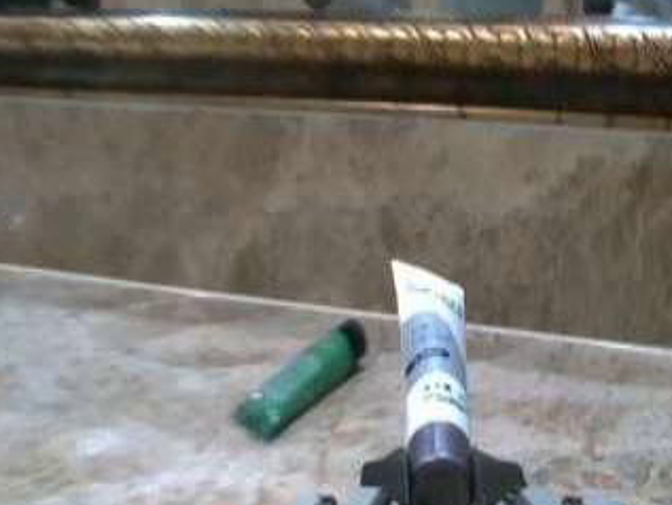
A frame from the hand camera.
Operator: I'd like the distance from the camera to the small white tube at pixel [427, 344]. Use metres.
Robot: 0.246
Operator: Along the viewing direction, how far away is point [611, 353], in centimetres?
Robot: 48.3
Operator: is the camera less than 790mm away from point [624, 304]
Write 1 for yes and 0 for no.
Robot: 1
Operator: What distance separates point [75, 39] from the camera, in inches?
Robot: 23.7
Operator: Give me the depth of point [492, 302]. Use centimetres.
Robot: 52.1
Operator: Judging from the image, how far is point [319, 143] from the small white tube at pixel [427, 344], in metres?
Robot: 0.321
